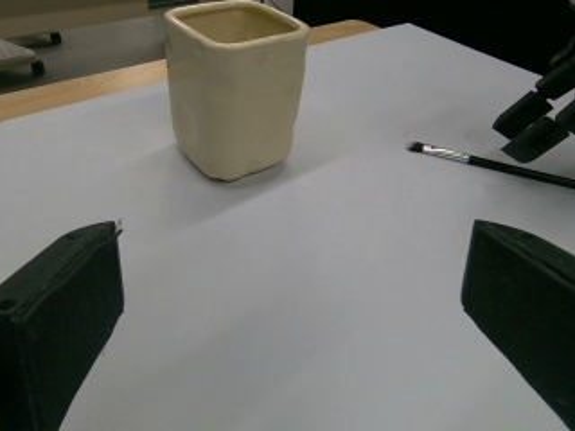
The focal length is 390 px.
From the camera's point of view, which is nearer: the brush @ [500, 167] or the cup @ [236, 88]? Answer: That's the cup.
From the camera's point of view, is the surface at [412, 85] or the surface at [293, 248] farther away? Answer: The farther one is the surface at [412, 85].
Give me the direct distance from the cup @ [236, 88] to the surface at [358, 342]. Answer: I'd say 0.167 m.
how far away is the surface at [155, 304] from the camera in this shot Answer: The depth is 0.216 m.
